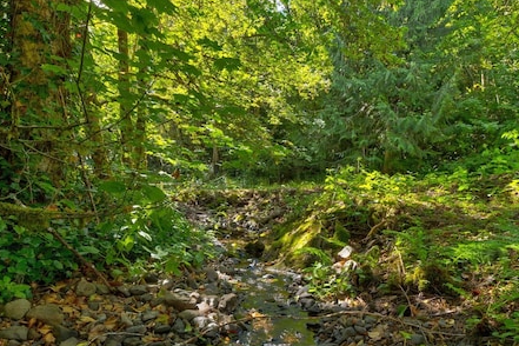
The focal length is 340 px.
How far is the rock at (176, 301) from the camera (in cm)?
372.1
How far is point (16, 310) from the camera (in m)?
2.935
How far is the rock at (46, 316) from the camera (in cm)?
302.1
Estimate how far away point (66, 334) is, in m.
2.944
